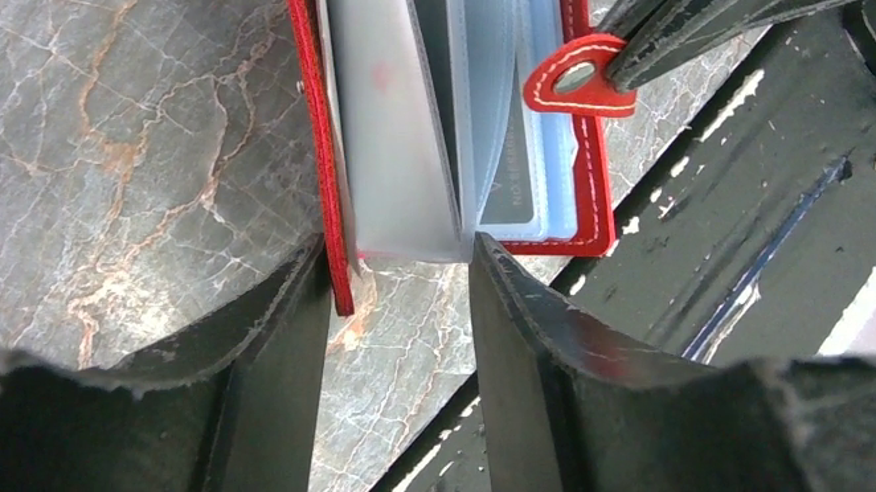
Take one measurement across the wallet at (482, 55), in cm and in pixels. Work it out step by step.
Actual span ≈ 6.2 cm
Opposite edges: (303, 86), (604, 35)
Apparent span = √((604 − 303)² + (86 − 35)²) = 305 px
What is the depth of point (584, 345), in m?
0.079
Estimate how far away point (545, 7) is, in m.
0.147
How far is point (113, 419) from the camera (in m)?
0.042
